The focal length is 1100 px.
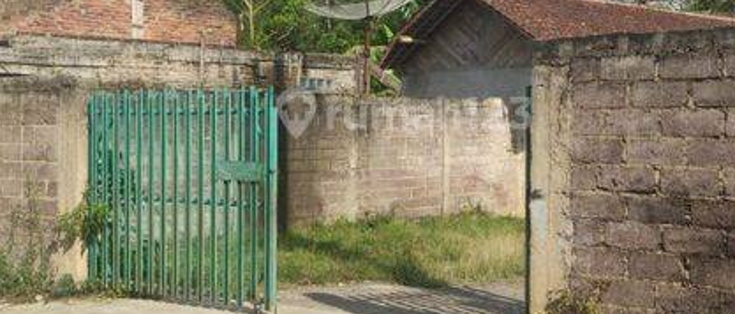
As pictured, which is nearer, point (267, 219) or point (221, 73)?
point (267, 219)

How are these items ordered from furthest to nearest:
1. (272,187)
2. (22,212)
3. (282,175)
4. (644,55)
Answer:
(282,175) → (22,212) → (272,187) → (644,55)

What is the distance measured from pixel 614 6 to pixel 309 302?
14.2 m

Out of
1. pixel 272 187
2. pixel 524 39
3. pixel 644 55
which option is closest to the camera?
pixel 644 55

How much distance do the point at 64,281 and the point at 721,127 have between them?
6045 mm

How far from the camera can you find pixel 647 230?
642 centimetres

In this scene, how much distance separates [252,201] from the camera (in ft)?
27.9

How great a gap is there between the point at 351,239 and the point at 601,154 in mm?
7114

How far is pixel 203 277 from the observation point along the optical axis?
357 inches

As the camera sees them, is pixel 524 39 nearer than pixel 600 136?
No

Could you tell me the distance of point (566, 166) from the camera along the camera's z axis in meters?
6.85

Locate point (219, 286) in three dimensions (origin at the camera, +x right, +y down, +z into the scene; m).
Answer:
(-1.20, 1.05, 8.96)

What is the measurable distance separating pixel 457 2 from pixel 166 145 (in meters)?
11.2

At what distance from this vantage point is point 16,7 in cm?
2098

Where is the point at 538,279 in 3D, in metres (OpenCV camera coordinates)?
(1.08, 0.77, 6.93)

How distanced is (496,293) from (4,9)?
44.6ft

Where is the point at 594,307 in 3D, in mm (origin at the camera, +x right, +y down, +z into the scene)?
(1377, 912, 6633)

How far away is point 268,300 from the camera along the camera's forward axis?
8.62 meters

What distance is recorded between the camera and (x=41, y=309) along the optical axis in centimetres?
937

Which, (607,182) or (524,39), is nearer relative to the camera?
(607,182)

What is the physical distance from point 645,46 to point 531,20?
12.0 m

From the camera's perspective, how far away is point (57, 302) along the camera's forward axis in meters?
9.60

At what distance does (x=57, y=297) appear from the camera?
9.71 metres
